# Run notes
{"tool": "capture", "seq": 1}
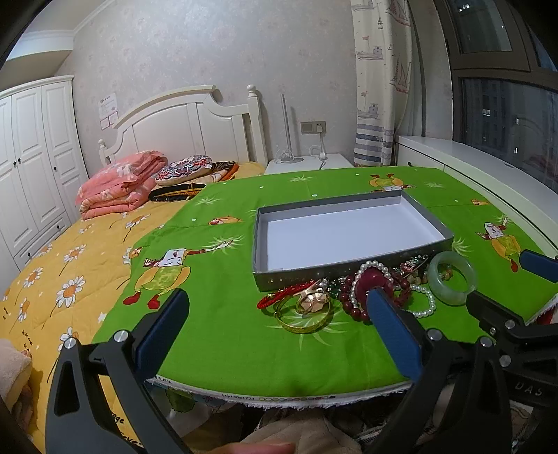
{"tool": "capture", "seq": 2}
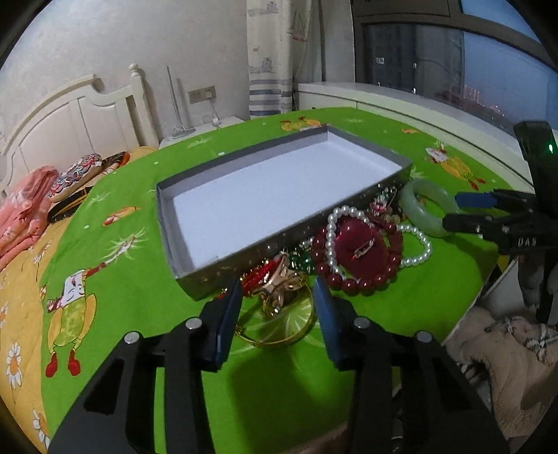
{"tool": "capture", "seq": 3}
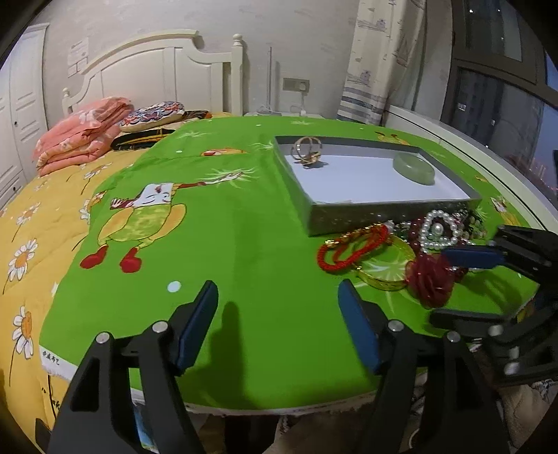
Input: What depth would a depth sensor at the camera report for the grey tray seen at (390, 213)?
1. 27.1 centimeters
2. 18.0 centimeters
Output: 2
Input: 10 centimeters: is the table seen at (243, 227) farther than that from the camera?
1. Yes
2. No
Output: 1
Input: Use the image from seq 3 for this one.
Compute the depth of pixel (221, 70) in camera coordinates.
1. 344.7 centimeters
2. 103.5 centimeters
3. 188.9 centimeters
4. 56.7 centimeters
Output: 2
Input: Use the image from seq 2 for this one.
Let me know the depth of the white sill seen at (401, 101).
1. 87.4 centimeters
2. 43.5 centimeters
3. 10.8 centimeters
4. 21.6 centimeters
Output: 2
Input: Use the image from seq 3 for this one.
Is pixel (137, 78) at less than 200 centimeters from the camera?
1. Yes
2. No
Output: 1
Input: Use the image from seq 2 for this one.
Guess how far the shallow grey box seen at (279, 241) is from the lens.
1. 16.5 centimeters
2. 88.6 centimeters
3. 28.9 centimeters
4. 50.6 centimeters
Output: 1
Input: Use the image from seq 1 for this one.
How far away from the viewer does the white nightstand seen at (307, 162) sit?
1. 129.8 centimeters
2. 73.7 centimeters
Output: 1
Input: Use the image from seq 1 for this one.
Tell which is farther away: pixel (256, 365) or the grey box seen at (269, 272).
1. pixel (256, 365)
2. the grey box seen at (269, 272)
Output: 2
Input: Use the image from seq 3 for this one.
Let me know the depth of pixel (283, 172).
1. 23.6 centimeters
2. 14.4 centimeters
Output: 1
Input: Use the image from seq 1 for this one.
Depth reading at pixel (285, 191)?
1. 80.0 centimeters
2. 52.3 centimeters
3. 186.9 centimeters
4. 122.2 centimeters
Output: 2
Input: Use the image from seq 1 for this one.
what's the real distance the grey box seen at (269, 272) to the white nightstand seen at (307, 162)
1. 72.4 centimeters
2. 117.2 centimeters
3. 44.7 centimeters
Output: 2
